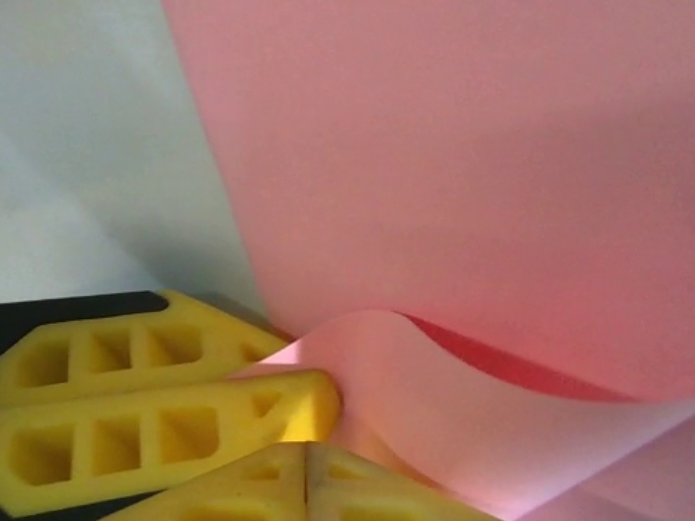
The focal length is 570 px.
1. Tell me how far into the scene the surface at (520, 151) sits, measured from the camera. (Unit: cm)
7.4
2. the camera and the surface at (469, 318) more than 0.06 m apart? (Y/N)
Y
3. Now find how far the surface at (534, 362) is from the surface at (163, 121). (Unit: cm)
8.9
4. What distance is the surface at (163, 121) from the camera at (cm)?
12.2
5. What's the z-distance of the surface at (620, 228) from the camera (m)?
0.069
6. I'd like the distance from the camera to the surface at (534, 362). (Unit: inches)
3.3
